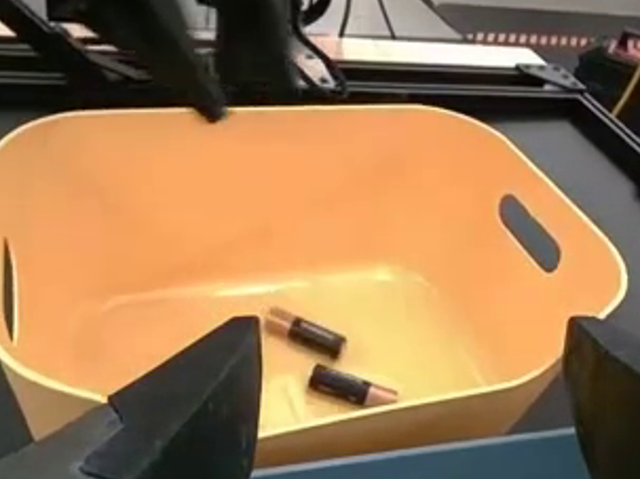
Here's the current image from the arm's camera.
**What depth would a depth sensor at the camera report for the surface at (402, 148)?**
42.7cm

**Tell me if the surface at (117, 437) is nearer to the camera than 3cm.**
no

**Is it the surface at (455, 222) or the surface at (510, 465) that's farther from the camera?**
the surface at (455, 222)

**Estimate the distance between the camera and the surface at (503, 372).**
38.9cm

